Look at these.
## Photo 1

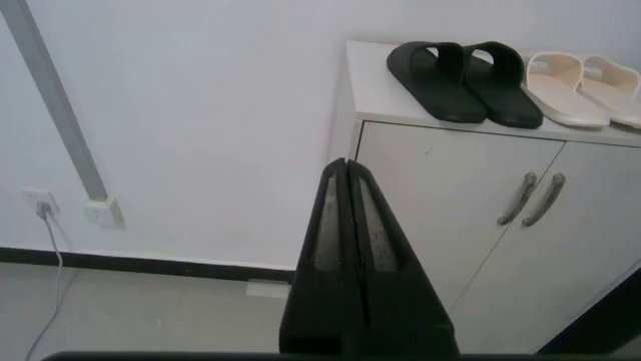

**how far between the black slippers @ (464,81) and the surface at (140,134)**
0.513 m.

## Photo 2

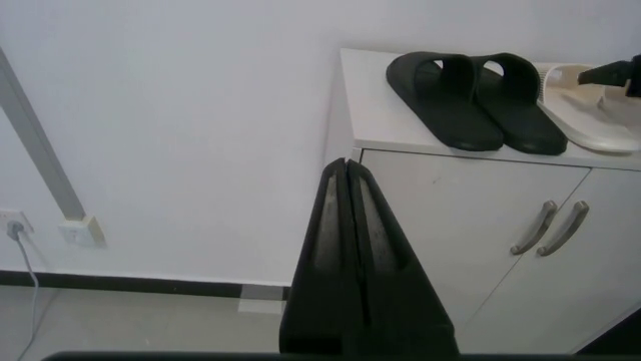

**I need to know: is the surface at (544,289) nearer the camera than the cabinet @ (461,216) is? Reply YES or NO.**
NO.

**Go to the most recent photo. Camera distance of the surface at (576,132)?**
0.283 m.

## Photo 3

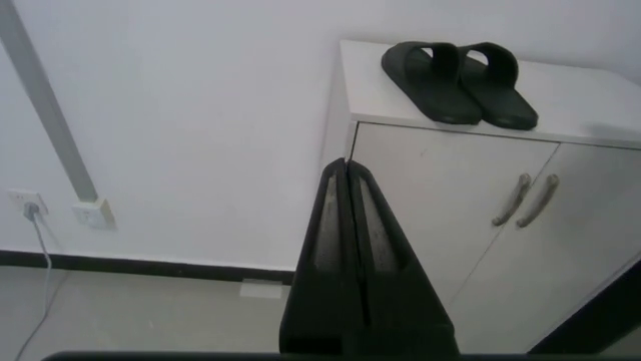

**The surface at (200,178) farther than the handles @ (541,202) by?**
0.259 m.

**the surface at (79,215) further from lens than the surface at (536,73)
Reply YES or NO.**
YES.

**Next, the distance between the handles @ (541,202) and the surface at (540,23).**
0.289 m.

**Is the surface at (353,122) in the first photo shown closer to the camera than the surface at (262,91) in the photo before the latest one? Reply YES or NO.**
YES.

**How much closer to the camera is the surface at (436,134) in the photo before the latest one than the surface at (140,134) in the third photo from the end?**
0.305 m.

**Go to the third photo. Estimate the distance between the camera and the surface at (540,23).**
0.468 m.

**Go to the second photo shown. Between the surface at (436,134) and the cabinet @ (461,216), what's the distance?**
0.092 m.

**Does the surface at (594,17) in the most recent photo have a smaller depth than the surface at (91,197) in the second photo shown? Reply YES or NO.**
YES.

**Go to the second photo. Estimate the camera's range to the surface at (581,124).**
0.289 m.

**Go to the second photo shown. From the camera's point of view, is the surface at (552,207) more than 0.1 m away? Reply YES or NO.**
YES.

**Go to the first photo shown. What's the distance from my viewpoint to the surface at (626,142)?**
0.320 m.

